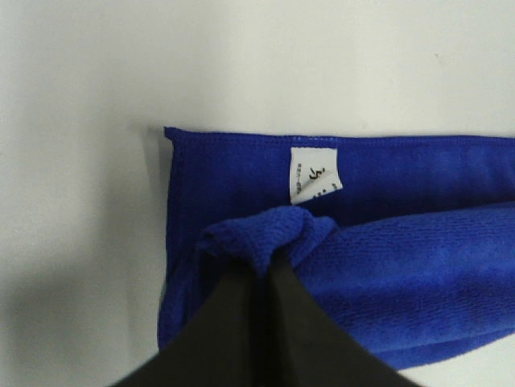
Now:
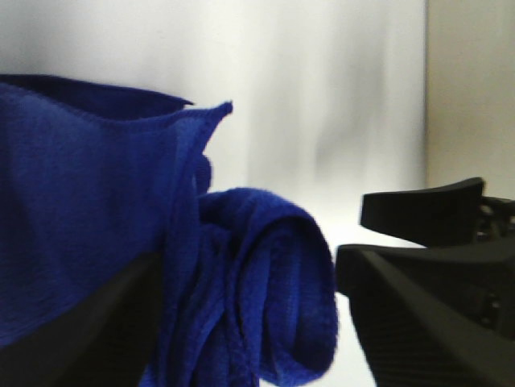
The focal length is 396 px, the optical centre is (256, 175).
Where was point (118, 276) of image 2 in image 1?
on the gripper
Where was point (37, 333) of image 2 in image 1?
on the gripper
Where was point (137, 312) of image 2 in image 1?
on the gripper
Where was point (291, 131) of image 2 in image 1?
out of view
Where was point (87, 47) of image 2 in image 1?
[500, 107]
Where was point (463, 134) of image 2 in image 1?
out of view
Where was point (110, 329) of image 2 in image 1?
on the gripper
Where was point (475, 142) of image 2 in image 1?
out of view
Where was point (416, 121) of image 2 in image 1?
out of view
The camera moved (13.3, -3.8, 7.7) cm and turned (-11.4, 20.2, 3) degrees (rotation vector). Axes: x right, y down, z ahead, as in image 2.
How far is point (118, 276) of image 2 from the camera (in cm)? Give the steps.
Match in image 1: it moves with the camera, so can't triangulate
Depth ≈ 10.0 cm
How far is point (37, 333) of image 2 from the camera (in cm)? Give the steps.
Match in image 1: it moves with the camera, so can't triangulate
Depth ≈ 7.6 cm
